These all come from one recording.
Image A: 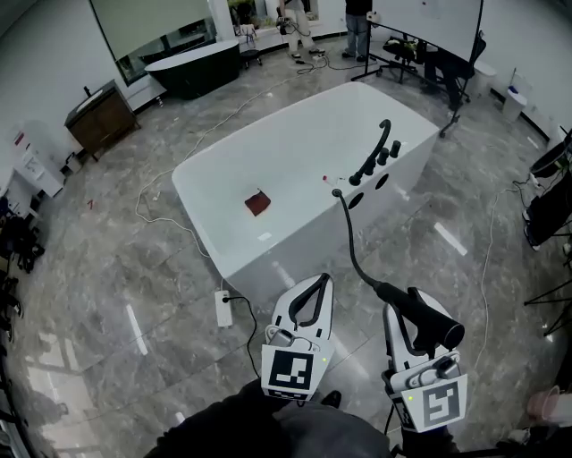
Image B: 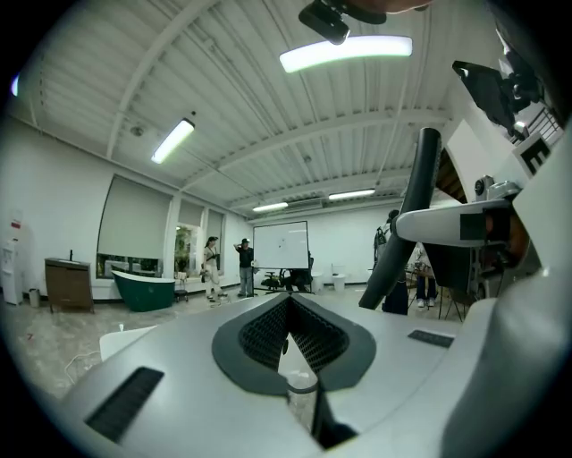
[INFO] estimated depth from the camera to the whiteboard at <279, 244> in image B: 2.61 m
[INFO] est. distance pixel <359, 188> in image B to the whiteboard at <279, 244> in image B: 2.84 m
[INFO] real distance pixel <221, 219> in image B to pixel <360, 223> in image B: 4.64 m
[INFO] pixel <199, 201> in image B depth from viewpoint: 3.56 m
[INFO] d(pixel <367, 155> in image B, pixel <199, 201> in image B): 4.46 m
